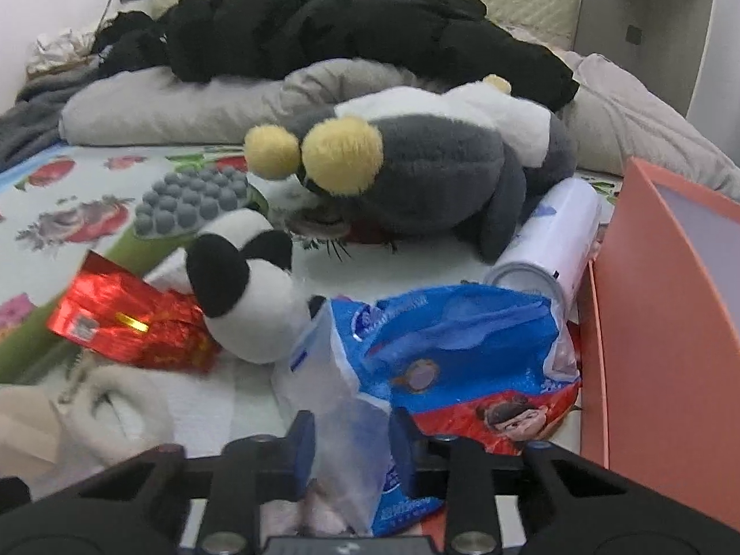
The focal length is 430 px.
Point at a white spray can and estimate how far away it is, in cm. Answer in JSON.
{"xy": [550, 244], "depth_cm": 25.1}
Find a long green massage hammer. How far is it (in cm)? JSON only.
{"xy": [193, 200], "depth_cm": 28.1}
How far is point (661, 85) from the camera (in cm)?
131.4
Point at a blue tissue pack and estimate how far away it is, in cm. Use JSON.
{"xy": [435, 342], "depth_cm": 18.2}
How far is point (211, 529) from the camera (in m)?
0.065
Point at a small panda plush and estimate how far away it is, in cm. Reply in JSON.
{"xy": [251, 301], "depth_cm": 19.4}
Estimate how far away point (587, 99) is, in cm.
48.0
